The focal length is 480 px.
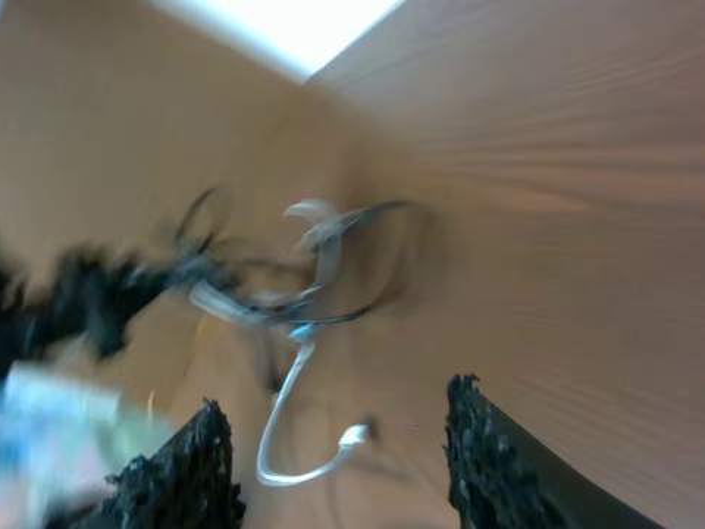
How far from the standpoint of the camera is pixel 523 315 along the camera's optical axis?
27.0 cm

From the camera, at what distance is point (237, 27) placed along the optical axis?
0.96 meters

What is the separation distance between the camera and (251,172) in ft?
3.33

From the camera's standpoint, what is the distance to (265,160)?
1.02 meters

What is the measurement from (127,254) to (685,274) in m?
0.94

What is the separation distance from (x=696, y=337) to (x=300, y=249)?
19.91 inches

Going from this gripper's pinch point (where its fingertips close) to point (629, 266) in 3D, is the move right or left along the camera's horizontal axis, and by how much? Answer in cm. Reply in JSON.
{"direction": "right", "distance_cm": 13.4}

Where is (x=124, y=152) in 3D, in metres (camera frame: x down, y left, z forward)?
(-0.222, 0.451, 0.909)

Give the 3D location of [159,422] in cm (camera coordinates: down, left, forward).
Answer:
(34.3, 41.9, 100.6)

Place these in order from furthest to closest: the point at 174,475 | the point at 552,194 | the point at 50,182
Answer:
the point at 50,182 > the point at 552,194 > the point at 174,475

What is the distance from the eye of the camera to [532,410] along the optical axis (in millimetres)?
242

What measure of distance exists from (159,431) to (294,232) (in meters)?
0.61

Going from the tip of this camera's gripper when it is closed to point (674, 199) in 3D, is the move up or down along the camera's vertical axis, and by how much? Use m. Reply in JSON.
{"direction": "up", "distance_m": 0.064}

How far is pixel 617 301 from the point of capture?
0.23 m

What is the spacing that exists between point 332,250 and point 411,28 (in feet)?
1.01

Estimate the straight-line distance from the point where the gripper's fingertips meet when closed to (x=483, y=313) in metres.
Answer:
0.22

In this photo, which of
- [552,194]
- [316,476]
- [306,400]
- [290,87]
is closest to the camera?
[552,194]

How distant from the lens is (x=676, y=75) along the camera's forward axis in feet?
0.81

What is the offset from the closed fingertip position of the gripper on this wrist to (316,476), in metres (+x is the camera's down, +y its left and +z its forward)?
(0.140, 0.023, 0.295)

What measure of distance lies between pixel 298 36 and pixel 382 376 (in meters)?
0.77

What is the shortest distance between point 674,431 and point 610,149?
0.485ft

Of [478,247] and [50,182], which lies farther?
[50,182]

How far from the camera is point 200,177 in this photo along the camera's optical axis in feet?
3.19

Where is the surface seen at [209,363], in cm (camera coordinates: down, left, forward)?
(18.2, 26.4, 86.1)

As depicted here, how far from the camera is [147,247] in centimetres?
94.2

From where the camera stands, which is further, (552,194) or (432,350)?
(432,350)

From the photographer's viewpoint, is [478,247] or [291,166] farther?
[291,166]
